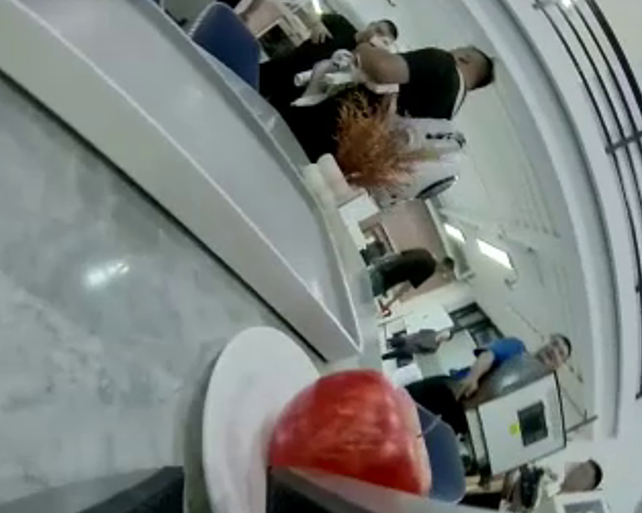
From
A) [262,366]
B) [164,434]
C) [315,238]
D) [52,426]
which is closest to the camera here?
[52,426]

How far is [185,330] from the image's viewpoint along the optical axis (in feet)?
0.419

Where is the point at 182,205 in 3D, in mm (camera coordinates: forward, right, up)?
(155, -71, 30)

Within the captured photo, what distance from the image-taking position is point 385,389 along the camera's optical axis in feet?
0.474

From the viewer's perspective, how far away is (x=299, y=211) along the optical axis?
16.34 inches

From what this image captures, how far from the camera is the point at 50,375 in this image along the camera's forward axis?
61 millimetres

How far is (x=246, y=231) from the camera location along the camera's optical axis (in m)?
0.175

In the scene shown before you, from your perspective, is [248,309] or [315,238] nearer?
[248,309]

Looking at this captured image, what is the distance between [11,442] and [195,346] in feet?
0.293

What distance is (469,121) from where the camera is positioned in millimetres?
4000

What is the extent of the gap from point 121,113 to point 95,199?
0.042 metres

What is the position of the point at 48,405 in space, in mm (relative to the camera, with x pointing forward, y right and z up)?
(56, -73, -39)

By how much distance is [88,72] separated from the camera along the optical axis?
0.103 meters

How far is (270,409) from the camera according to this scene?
15.7 centimetres

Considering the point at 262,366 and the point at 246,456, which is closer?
the point at 246,456

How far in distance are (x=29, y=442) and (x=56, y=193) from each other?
0.307 ft

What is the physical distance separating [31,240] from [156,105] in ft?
0.528

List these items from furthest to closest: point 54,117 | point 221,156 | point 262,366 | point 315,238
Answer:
1. point 315,238
2. point 221,156
3. point 262,366
4. point 54,117

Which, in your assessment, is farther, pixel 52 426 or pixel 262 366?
pixel 262 366

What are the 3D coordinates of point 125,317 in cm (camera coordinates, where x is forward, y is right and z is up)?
(9.9, -7.2, -2.1)

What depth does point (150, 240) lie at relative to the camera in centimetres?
13.4

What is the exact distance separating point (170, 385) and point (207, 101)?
0.985 ft

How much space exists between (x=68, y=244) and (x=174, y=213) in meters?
0.071
